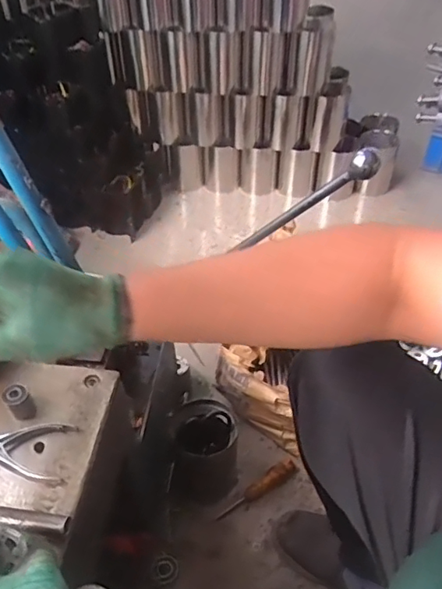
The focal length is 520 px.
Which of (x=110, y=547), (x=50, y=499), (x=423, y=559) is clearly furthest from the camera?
(x=110, y=547)

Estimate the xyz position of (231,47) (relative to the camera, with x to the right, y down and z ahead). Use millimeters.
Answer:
(23, -657, 1484)

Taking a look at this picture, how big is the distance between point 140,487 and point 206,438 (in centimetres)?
15.2

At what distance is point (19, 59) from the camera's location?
1.403 metres

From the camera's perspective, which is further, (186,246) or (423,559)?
(186,246)

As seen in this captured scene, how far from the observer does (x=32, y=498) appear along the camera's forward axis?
1.658 ft

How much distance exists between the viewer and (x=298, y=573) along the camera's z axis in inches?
33.61

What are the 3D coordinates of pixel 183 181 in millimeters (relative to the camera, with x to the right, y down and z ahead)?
(-129, -370, 1789)

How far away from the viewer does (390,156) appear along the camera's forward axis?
5.422 ft

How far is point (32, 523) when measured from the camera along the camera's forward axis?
470 mm

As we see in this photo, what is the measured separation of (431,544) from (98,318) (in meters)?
0.342

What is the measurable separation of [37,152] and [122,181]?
0.271 meters

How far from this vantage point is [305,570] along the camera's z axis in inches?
33.51

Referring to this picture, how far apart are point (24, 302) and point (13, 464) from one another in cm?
25.3

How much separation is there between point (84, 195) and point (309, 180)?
712 millimetres

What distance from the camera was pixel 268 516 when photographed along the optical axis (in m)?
0.933

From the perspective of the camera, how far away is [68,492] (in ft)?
1.682

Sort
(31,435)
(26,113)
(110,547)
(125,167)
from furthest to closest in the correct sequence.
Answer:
1. (125,167)
2. (26,113)
3. (110,547)
4. (31,435)

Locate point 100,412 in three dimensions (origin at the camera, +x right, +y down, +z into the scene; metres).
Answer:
(-0.140, 0.137, 0.586)

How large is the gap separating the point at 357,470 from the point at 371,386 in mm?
90

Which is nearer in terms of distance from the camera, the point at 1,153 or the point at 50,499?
the point at 50,499

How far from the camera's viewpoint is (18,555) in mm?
420

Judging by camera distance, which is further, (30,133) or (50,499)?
(30,133)
